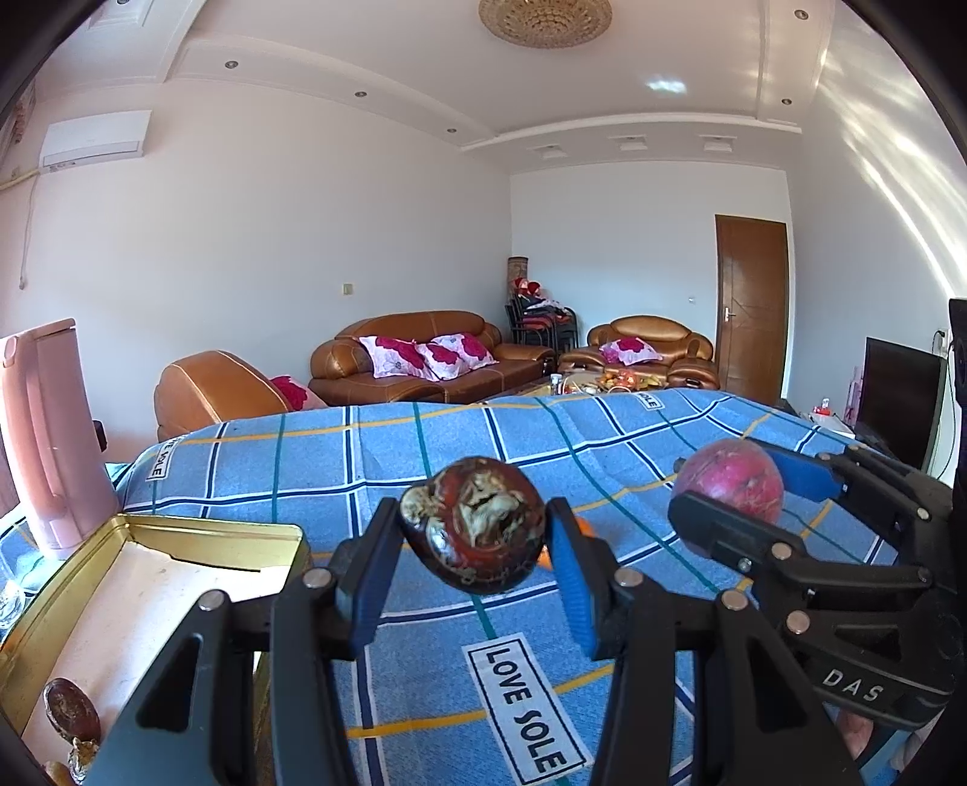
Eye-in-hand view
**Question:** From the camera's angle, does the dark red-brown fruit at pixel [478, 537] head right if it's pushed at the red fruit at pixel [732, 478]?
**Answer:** yes

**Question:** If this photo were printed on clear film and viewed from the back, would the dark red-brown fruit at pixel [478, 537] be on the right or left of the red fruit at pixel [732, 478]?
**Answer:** right

